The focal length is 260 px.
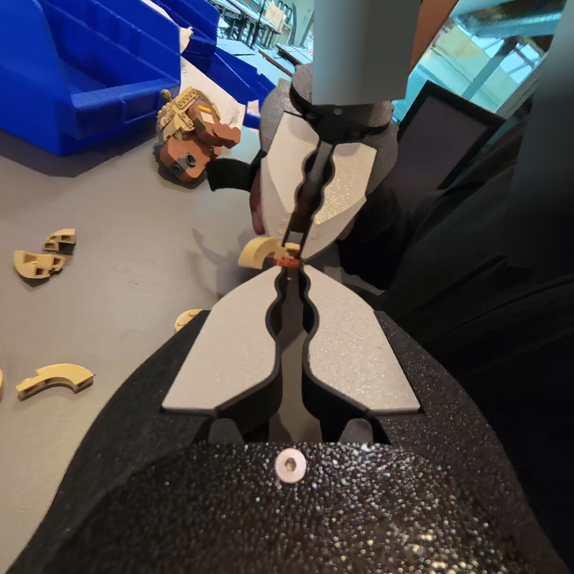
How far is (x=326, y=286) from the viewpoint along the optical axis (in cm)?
10.8

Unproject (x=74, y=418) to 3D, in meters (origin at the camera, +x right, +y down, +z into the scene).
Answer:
(-0.100, 0.062, 0.125)

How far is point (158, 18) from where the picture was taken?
0.30 metres

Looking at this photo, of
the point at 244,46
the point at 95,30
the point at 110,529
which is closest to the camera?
the point at 110,529

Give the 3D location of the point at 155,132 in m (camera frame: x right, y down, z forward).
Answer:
(-0.166, -0.196, 0.334)

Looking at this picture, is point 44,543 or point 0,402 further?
point 0,402

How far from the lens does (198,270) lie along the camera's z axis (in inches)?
8.68

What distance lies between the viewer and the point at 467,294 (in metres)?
0.20

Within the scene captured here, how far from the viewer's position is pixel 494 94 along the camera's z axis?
12.124 feet

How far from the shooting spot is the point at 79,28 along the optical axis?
1.028 ft

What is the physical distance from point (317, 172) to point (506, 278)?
0.524ft

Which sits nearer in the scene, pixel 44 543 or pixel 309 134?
pixel 44 543

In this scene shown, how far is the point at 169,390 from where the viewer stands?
0.221 feet

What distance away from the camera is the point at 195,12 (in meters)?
0.57

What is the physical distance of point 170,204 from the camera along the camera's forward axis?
259 mm

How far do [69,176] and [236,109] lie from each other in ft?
1.06

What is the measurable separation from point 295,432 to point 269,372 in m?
0.12

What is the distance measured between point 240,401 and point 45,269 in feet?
0.54

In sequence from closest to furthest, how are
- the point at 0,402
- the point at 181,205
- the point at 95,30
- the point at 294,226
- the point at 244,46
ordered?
the point at 0,402 < the point at 294,226 < the point at 181,205 < the point at 95,30 < the point at 244,46

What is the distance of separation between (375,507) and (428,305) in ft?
0.70

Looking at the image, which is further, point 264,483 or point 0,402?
point 0,402

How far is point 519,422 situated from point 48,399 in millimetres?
256

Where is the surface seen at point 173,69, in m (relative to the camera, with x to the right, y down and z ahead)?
(-0.142, -0.274, 0.331)
